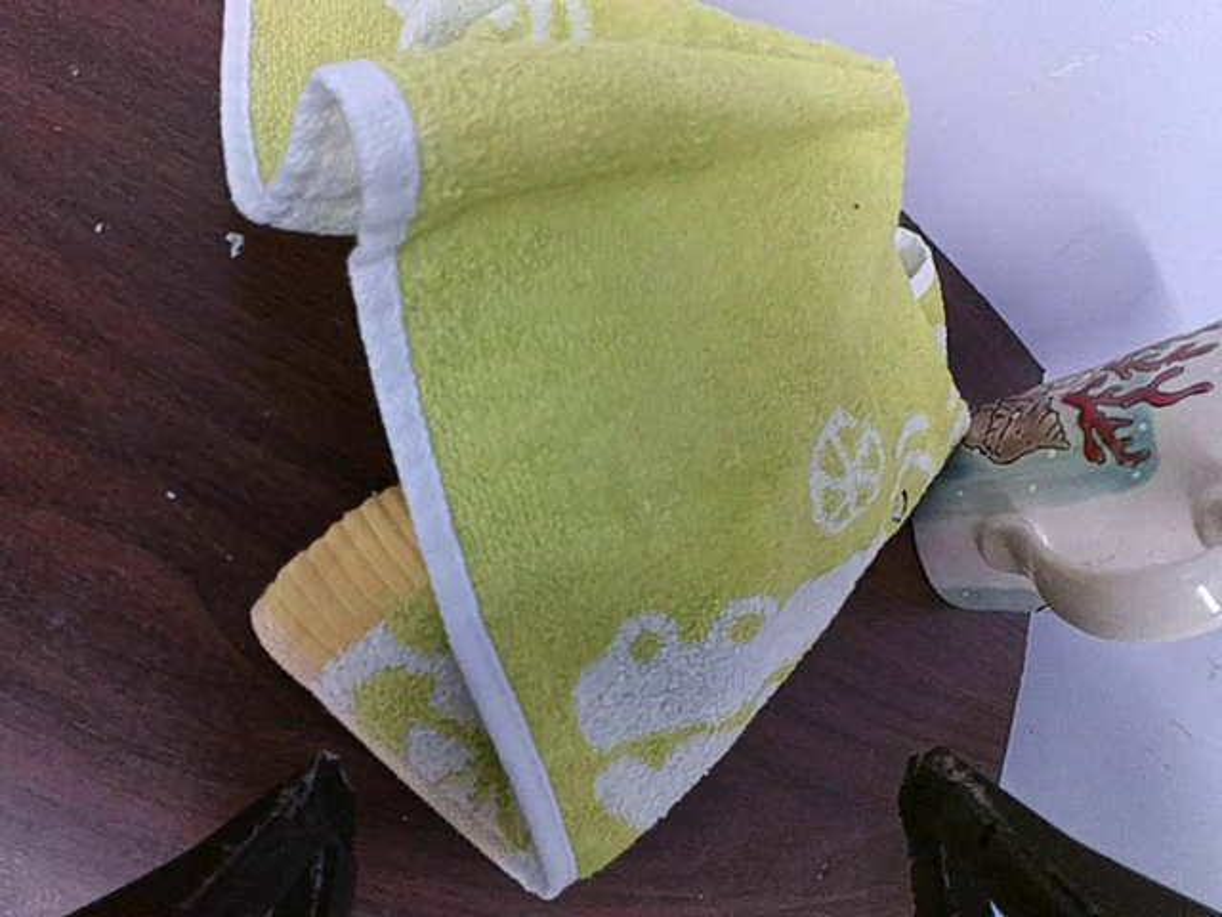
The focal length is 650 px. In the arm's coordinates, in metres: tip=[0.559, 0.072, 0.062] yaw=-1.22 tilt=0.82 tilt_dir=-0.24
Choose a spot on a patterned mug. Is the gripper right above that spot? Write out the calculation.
Patterned mug: pixel (1075, 505)
Going straight down, the gripper lands at: (565, 770)
Gap right in the image ~ 0.132 m
Gap up in the image ~ 0.051 m
Image right, in the arm's axes = (cos(yaw), sin(yaw)) = (cos(-1.22), sin(-1.22)) = (0.344, -0.939)
Image up, in the arm's axes = (-sin(yaw), cos(yaw)) = (0.939, 0.344)
Move = gap right * image right + gap up * image up = 0.132 * (0.344, -0.939) + 0.051 * (0.939, 0.344) = (0.093, -0.106) m
Goal = tip + move = (0.559, 0.072) + (0.093, -0.106) = (0.652, -0.034) m
Distance to move = sqrt(0.093**2 + (-0.106)**2) = 0.141 m
Lined up (within 0.02 m)? 0.141 >= 0.02, so no
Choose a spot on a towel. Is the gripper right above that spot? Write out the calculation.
Towel: pixel (652, 314)
Going straight down, the gripper lands at: (565, 770)
Gap right in the image ~ 0.004 m
Gap up in the image ~ 0.081 m
Image right, in the arm's axes = (cos(yaw), sin(yaw)) = (cos(-1.22), sin(-1.22)) = (0.344, -0.939)
Image up, in the arm's axes = (-sin(yaw), cos(yaw)) = (0.939, 0.344)
Move = gap right * image right + gap up * image up = 0.004 * (0.344, -0.939) + 0.081 * (0.939, 0.344) = (0.077, 0.024) m
Goal = tip + move = (0.559, 0.072) + (0.077, 0.024) = (0.636, 0.096) m
Distance to move = sqrt(0.077**2 + 0.024**2) = 0.081 m
Lined up (within 0.02 m)? 0.081 >= 0.02, so no
